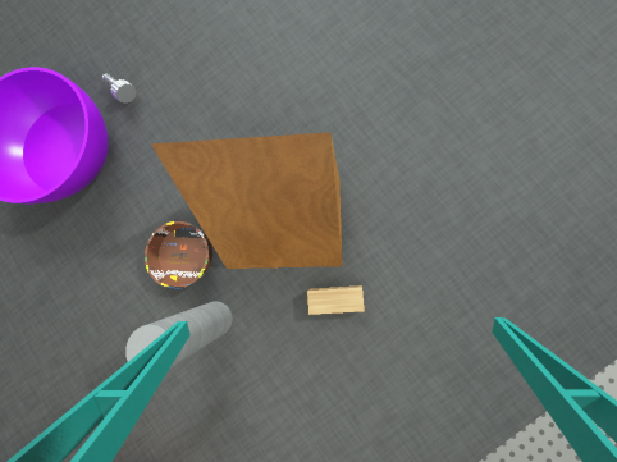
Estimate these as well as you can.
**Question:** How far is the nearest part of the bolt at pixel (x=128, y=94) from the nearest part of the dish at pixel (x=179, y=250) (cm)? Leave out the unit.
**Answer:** 12.7

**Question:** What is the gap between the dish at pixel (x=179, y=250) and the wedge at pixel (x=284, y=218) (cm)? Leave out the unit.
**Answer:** 0.9

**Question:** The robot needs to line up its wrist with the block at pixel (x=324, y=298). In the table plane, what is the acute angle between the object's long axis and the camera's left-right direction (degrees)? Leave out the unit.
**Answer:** 4

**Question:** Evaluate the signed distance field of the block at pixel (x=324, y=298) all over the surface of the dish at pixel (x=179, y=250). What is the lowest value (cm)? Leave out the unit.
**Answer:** 8.7

